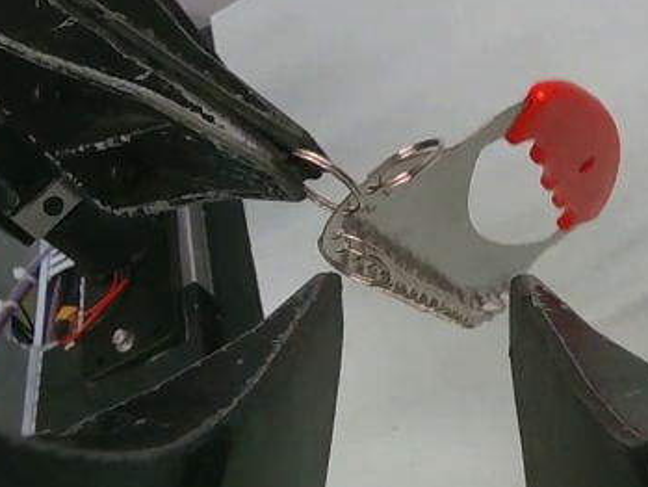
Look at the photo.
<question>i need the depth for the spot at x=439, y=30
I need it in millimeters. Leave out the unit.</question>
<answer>520</answer>
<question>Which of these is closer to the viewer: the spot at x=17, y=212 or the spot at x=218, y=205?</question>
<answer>spot at x=17, y=212</answer>
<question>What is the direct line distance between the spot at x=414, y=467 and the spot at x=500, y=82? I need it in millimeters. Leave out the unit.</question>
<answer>250</answer>
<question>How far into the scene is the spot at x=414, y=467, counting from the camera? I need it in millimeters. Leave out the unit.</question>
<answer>343</answer>
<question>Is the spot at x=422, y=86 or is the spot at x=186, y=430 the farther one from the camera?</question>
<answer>spot at x=422, y=86</answer>
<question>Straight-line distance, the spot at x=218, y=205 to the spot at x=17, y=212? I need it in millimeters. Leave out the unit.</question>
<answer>311</answer>
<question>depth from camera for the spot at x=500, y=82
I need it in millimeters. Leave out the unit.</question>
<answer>459</answer>
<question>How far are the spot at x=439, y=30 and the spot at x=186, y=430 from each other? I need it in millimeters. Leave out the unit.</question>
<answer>486</answer>
